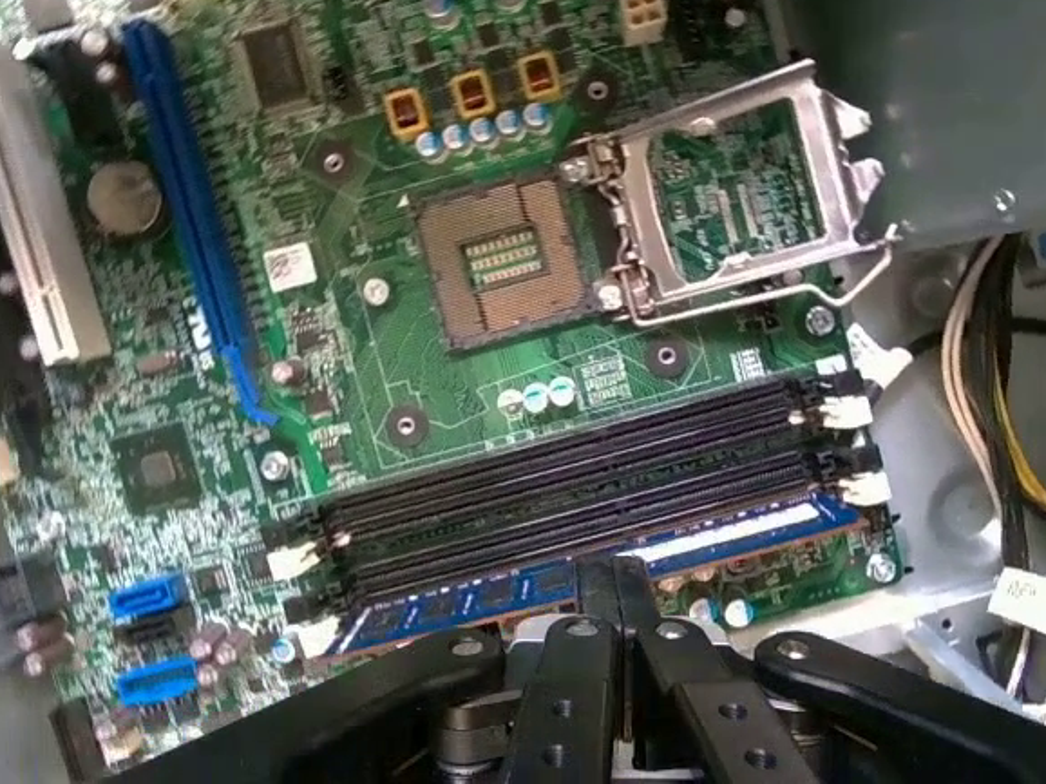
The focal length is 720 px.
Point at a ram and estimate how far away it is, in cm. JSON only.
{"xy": [455, 605], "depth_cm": 18.0}
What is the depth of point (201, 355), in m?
0.20
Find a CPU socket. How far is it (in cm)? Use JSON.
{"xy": [503, 259], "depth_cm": 19.8}
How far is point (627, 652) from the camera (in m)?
0.12
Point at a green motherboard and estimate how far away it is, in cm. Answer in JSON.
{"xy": [395, 368], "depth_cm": 20.1}
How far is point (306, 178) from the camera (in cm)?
19.8
